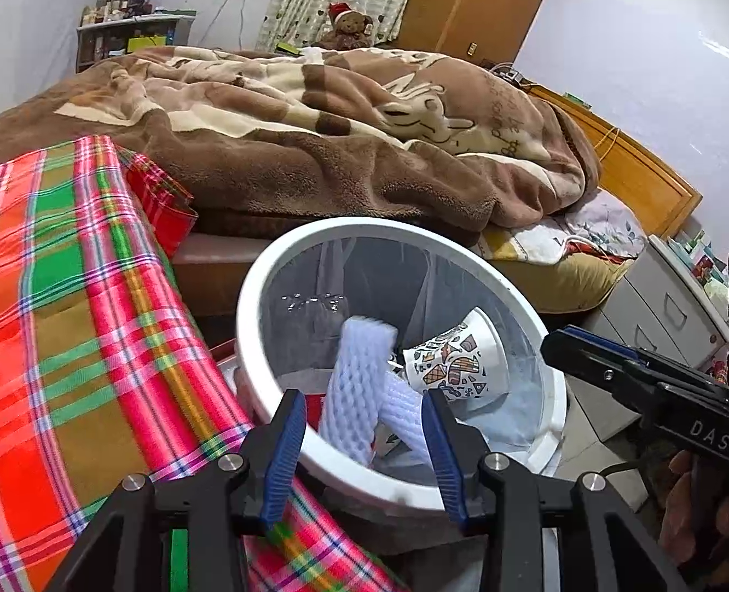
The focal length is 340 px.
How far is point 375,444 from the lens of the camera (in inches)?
8.47

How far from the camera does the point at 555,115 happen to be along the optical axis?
0.872m

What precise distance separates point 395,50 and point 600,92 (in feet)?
3.778

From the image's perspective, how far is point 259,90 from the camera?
658mm

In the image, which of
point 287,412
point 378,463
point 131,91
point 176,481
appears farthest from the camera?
point 131,91

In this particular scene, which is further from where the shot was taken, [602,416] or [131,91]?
[602,416]

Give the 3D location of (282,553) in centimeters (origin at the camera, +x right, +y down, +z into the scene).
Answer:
(-3.4, 10.6, 10.6)

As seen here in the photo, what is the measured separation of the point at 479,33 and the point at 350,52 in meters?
1.222

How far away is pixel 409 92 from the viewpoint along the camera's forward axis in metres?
0.739

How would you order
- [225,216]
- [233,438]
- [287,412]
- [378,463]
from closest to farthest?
[287,412] → [233,438] → [378,463] → [225,216]

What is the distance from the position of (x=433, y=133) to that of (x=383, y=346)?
71.1 centimetres

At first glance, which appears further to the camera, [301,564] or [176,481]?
[301,564]

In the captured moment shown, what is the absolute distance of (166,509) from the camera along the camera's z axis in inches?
2.30

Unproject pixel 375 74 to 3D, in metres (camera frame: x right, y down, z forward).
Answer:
(0.029, -0.611, 0.782)

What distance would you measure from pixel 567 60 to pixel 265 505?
2.131 m

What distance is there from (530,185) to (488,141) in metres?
0.162

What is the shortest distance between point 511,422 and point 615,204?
1.109 metres

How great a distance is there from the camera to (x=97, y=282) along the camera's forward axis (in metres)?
0.166

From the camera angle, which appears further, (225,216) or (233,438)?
(225,216)

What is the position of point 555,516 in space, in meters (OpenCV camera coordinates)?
(0.048, 0.054, 0.061)

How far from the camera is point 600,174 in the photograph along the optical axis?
0.927 m

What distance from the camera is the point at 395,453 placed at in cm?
21.7

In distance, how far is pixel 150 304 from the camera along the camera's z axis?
0.556 ft
